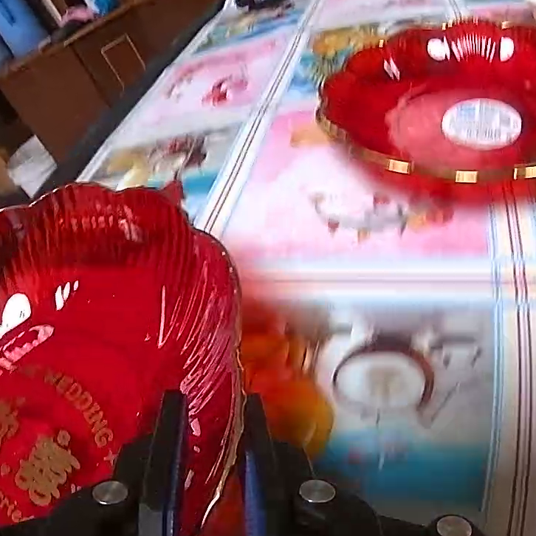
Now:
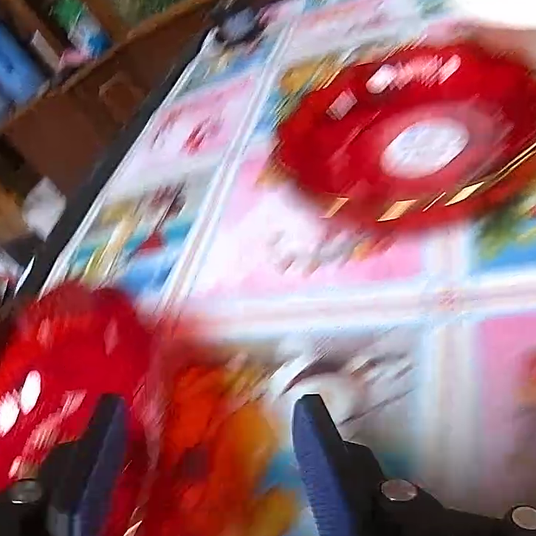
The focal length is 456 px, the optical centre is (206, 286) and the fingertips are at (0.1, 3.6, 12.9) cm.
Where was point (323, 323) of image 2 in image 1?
[378, 295]
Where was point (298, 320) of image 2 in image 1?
[349, 289]
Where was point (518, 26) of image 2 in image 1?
out of view
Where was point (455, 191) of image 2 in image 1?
[520, 169]
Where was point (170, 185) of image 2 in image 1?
[190, 136]
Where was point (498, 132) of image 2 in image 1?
out of view
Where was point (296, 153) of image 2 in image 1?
[342, 111]
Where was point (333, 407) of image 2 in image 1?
[397, 390]
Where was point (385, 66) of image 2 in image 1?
[441, 36]
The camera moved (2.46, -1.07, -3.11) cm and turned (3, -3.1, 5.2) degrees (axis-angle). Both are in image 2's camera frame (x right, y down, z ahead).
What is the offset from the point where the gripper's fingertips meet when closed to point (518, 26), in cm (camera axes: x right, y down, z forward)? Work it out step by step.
Same point in image 1: out of view, so can't triangulate
Estimated depth ≈ 17.8 cm
Right of the camera ≈ 17.4 cm
Down from the camera ≈ -14.5 cm
From the fingertips = (right, down, depth) - fingertips = (17.4, -14.5, 17.8) - (0.1, 3.6, 12.9) = (17.3, -18.1, 4.9) cm
Would the fingertips close on that exact spot? no
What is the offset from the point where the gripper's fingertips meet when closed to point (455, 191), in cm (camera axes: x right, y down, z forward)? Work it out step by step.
Same point in image 1: (520, 169)
Lens distortion: too large to triangulate
Estimated depth ≈ 19.2 cm
Right of the camera ≈ 11.9 cm
Down from the camera ≈ -4.6 cm
From the fingertips = (right, down, depth) - fingertips = (11.9, -4.6, 19.2) - (0.1, 3.6, 12.9) = (11.8, -8.2, 6.3) cm
Would the fingertips close on that exact spot? no
